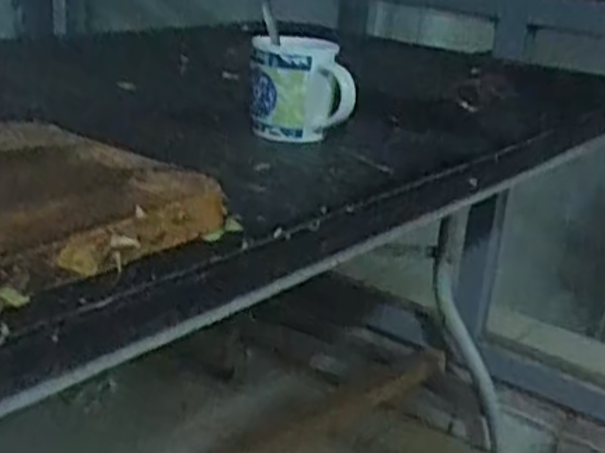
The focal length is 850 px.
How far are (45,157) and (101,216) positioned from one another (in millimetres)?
137

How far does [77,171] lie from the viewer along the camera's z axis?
588 mm

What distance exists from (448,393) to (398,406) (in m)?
0.106

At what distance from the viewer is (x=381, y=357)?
5.488 ft

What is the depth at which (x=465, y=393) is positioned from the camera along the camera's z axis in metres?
1.527

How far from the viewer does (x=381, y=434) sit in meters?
1.618

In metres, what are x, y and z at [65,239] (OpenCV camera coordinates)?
(-0.134, 0.008, 0.483)

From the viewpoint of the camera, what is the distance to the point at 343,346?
1686 millimetres

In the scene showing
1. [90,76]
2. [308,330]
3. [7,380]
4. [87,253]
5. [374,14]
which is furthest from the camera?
[374,14]

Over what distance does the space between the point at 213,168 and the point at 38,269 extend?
1.000ft

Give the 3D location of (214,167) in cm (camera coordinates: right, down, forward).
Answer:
(-7.7, -5.2, 74.8)

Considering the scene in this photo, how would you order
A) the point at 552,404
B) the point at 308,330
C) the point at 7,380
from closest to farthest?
1. the point at 7,380
2. the point at 552,404
3. the point at 308,330

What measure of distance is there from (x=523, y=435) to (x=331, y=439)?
0.342m

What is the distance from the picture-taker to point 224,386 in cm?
177.0

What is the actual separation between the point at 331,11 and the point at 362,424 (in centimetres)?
111.9

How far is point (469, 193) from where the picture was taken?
0.827 m

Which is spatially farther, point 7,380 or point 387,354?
point 387,354

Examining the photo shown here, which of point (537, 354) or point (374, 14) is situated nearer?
point (537, 354)

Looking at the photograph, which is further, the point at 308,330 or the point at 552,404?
the point at 308,330

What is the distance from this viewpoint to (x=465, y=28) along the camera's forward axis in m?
1.790

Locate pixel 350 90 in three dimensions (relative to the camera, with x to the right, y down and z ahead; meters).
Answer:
(0.046, -0.129, 0.803)

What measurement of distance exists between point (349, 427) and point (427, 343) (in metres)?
0.229

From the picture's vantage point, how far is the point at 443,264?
4.389 ft
